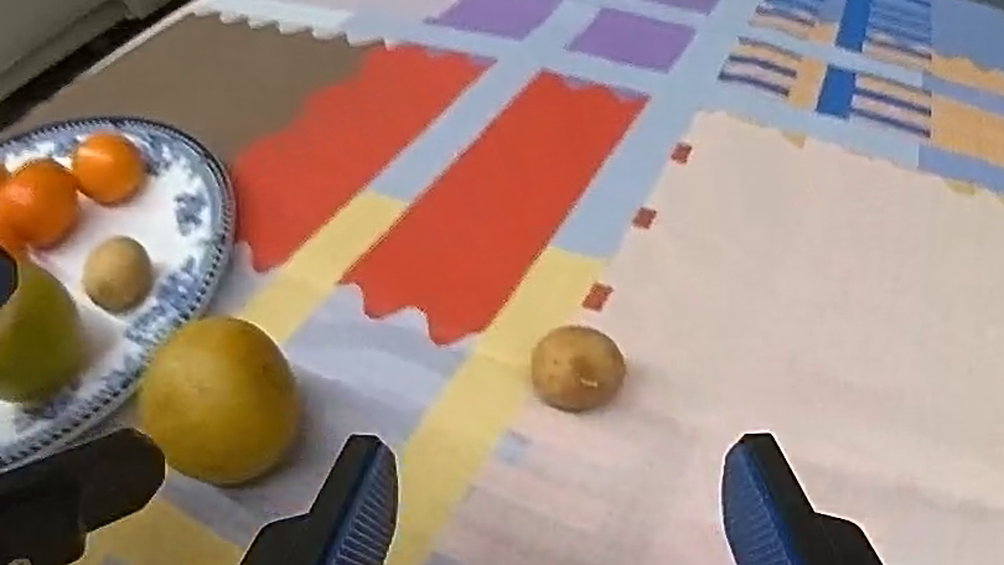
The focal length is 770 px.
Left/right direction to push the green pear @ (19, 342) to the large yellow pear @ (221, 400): right.
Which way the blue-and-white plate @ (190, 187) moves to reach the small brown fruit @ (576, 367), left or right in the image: right.
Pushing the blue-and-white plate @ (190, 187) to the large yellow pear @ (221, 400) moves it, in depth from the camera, closer
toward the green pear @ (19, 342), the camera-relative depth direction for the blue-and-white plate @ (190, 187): closer
